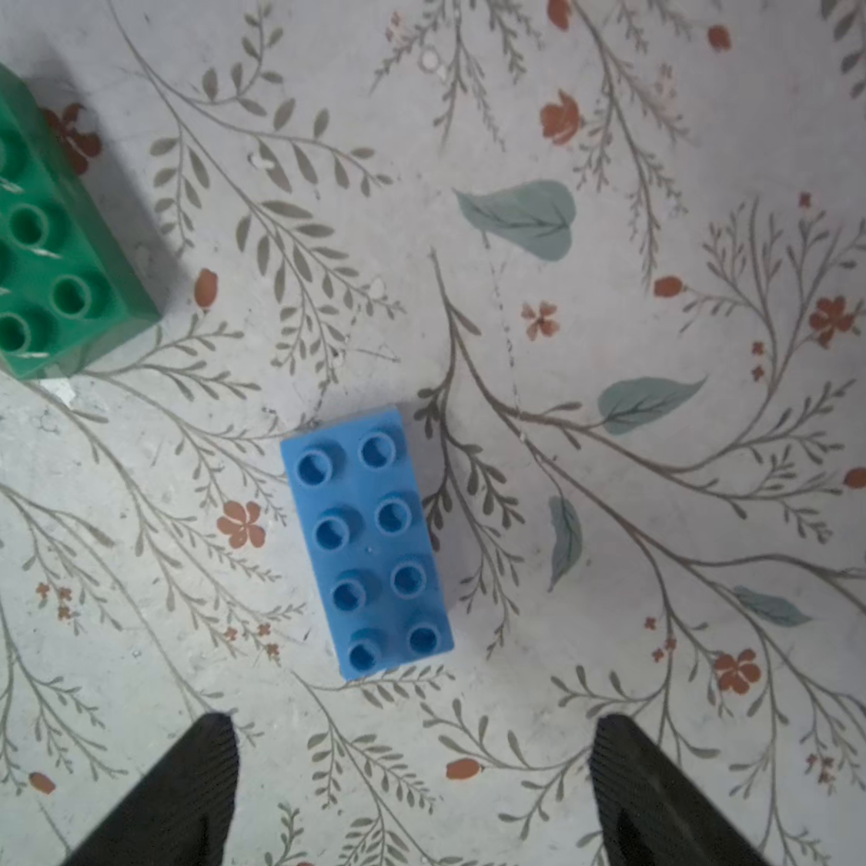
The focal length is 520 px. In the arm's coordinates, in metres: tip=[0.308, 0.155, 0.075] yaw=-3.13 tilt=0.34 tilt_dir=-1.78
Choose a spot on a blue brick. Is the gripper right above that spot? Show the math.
Blue brick: pixel (367, 544)
Going straight down, the gripper lands at: (403, 632)
Offset right in the picture: about -0.010 m
Offset up in the picture: about 0.022 m
Picture right, in the arm's axes = (cos(yaw), sin(yaw)) = (cos(-3.13), sin(-3.13)) = (-1.000, -0.012)
Picture up, in the arm's axes = (-sin(yaw), cos(yaw)) = (0.012, -1.000)
Move = offset right * picture right + offset up * picture up = -0.010 * (-1.000, -0.012) + 0.022 * (0.012, -1.000) = (0.010, -0.022) m
Target = tip + move = (0.308, 0.155) + (0.010, -0.022) = (0.318, 0.133) m
Length of the move = sqrt(0.010^2 + (-0.022)^2) = 0.024 m
Lined up (within 0.02 m)? 0.024 >= 0.02, so no
